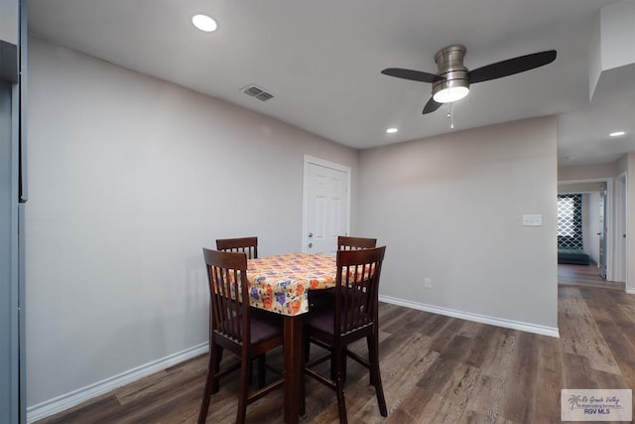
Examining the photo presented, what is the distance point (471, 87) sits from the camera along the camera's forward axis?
233 centimetres

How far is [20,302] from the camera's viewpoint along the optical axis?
120cm

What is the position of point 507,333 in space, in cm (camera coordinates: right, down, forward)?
(210, 133, 293)

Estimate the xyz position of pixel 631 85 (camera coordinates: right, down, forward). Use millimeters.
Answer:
(1774, -712, 1501)

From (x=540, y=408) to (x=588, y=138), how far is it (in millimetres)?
3802

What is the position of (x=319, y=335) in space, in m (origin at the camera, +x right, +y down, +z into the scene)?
(0.02, 0.76, 1.65)

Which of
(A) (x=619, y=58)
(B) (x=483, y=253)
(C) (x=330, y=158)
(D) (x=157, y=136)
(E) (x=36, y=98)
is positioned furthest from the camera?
(C) (x=330, y=158)

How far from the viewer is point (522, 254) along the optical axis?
3.03 metres

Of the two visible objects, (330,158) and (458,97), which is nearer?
(458,97)

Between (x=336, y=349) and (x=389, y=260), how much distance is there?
265 cm

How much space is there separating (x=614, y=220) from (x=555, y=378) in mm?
4949

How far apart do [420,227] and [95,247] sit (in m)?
3.56

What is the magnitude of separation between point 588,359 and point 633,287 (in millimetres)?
3623

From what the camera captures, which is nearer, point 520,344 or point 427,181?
point 520,344

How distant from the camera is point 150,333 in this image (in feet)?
6.95

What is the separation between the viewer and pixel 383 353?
8.11 feet

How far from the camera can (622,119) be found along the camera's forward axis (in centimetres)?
301

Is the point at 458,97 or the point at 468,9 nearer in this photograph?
the point at 468,9

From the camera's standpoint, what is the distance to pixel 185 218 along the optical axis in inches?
91.7

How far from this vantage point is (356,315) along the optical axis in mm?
1672

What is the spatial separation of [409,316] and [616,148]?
14.3 feet

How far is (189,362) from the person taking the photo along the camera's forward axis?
7.47ft

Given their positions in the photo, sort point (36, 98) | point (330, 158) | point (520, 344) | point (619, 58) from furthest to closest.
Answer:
point (330, 158), point (520, 344), point (36, 98), point (619, 58)
